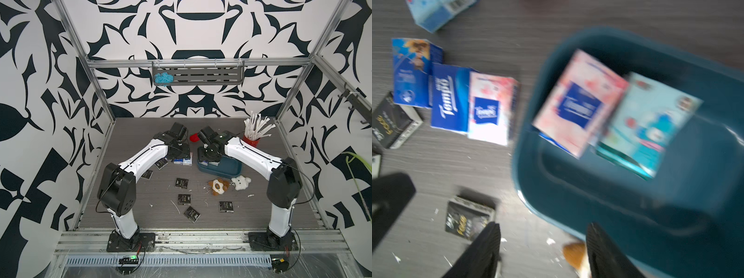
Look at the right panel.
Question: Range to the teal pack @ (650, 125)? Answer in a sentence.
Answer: From the viewpoint of this photo, the teal pack @ (650, 125) is 13.2 cm away.

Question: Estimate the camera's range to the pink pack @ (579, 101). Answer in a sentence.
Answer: Relative to the camera, the pink pack @ (579, 101) sits at a depth of 13.4 cm.

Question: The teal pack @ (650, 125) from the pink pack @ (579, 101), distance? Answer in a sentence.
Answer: The segment joining the teal pack @ (650, 125) and the pink pack @ (579, 101) has a length of 6.0 cm.

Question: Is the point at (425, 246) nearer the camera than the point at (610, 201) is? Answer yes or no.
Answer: No.

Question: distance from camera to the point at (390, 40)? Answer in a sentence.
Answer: Relative to the camera, the point at (390, 40) sits at a depth of 20.8 cm.

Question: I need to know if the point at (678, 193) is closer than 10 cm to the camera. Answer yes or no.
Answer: No.

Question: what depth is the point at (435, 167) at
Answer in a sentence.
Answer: From the viewpoint of this photo, the point at (435, 167) is 22.8 cm away.

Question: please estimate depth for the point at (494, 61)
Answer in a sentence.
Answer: In camera coordinates, the point at (494, 61) has a depth of 19.8 cm.

